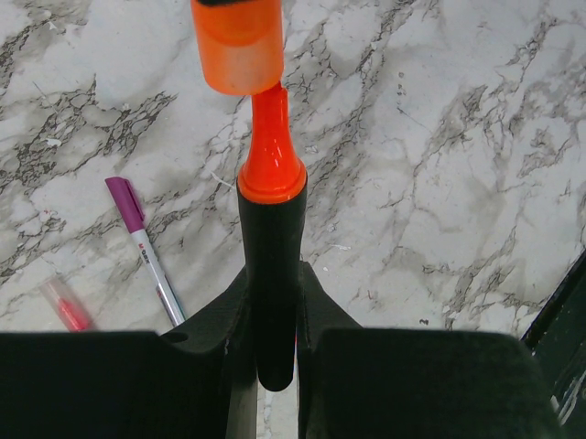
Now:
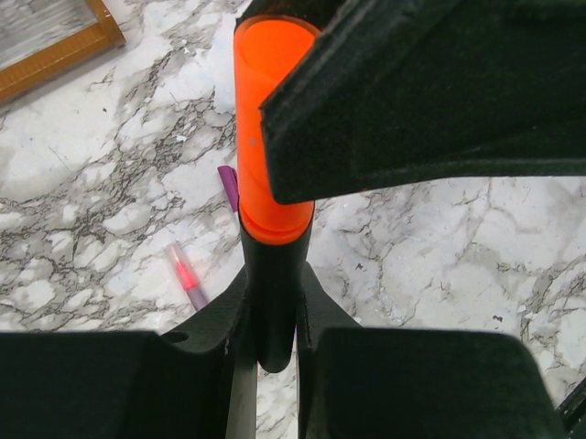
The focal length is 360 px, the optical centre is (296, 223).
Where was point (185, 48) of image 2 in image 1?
[50, 22]
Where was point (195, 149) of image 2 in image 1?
[74, 156]
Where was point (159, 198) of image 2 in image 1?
[29, 221]
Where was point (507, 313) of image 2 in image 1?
[433, 315]
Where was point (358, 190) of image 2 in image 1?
moved
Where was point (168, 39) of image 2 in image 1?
[24, 9]
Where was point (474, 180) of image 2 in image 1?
[399, 180]
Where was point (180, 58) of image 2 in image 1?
[44, 35]
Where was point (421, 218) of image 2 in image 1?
[346, 224]
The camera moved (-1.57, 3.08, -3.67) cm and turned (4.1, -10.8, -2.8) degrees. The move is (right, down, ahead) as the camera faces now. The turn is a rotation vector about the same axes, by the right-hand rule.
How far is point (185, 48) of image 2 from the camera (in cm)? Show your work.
In image 1: (50, 22)
Lens distortion: small
Without the rotation = (50, 22) rotated by (-4.1, 10.8, 2.8) degrees = (153, 63)
Parallax in x = 153 - 185 = -32 px
Pixels from centre = 153 - 296 = -143 px
Depth = (focal length * move right - pixels from centre * move ahead) / parallax = (360 * (-1.57) - (-143) * (-3.67)) / (-32) = (-565.2 - 524.81) / (-32) = -1090.01 / (-32) = 34.1 cm
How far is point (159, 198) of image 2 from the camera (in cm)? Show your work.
In image 1: (29, 221)
Lens distortion: small
Without the rotation = (29, 221) rotated by (-4.1, 10.8, 2.8) degrees = (122, 236)
Parallax in y = 236 - 198 = 38 px
Pixels from centre = 236 - 223 = 13 px
Depth = (focal length * move down - pixels from centre * move ahead) / parallax = (360 * 3.08 - 13 * (-3.67)) / 38 = (1108.8 - (-47.71)) / 38 = 1156.51 / 38 = 30.4 cm
